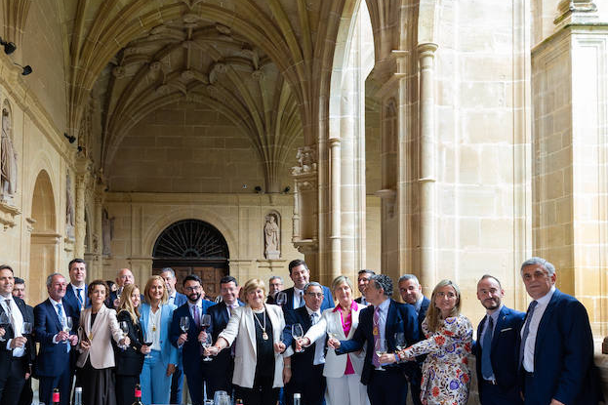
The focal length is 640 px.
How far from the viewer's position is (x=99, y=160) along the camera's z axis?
56.5 feet

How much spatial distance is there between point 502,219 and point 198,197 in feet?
41.0

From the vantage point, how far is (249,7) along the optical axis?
43.6 ft

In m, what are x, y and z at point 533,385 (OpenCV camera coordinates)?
(1.24, 1.02, 3.69)

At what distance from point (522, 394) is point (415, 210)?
350 cm

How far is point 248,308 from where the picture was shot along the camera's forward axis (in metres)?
5.21

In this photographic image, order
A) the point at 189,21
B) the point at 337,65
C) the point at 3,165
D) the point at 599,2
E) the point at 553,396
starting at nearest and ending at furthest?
the point at 553,396 → the point at 3,165 → the point at 599,2 → the point at 337,65 → the point at 189,21

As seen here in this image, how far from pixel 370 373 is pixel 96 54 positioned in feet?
33.5

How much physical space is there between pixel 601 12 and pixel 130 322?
794 cm

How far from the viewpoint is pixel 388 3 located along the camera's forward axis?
26.2 feet

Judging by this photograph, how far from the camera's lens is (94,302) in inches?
209

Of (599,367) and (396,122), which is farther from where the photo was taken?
(396,122)

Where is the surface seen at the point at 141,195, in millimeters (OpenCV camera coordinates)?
(-4757, -195, 18454)

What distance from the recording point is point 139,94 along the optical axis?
58.3ft

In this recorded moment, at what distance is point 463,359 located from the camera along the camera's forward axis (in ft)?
14.0

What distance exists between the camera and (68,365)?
5.31 m

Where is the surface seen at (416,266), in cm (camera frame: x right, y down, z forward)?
(116, 71, 714)

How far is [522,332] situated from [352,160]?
24.8 ft

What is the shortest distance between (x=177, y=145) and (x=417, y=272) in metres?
13.2

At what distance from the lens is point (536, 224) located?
31.1ft

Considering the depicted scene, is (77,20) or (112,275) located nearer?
(77,20)

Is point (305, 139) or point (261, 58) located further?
point (261, 58)

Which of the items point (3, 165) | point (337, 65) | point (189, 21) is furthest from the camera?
point (189, 21)
